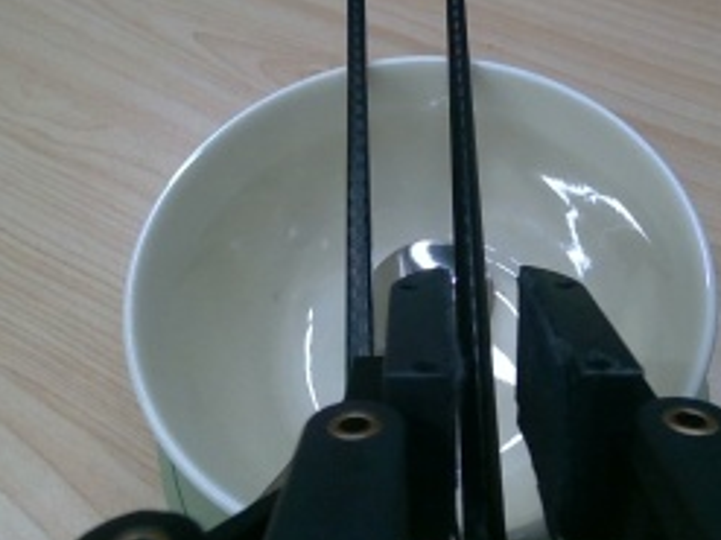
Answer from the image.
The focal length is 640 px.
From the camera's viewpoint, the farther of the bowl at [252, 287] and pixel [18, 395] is pixel [18, 395].
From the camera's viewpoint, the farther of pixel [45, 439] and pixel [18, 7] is pixel [18, 7].
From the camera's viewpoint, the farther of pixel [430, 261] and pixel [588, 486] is pixel [430, 261].
